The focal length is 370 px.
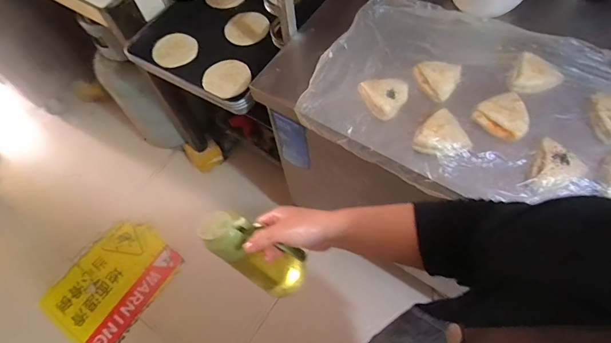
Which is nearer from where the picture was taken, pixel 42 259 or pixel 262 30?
pixel 262 30

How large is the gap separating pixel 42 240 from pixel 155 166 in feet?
1.865

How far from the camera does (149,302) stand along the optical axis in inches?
56.80

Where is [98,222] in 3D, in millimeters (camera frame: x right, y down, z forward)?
(-915, 224, 1636)

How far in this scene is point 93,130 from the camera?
188.4cm

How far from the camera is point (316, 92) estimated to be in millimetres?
755

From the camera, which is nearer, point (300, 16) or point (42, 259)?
point (300, 16)

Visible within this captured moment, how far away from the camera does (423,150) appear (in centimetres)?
66.6

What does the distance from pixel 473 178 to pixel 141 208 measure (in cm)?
142.7

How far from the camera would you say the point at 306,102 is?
744mm

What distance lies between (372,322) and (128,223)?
1.092 metres

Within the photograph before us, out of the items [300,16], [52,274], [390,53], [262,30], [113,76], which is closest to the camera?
[390,53]

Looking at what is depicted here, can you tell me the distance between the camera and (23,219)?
5.451 ft

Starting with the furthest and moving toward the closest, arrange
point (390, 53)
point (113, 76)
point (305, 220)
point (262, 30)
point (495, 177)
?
point (113, 76), point (262, 30), point (390, 53), point (495, 177), point (305, 220)

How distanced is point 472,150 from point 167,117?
1213mm

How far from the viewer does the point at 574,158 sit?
2.038 ft

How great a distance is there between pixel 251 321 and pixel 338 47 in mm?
1063

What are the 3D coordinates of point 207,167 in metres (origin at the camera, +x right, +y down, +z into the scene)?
(-0.417, -0.016, 1.584)

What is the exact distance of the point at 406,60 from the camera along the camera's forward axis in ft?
2.502

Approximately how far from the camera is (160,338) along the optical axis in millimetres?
1389

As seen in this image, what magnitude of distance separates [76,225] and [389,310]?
1.370 metres

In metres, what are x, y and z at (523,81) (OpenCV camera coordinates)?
(0.418, -0.173, 0.710)

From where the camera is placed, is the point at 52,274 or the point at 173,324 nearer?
the point at 173,324
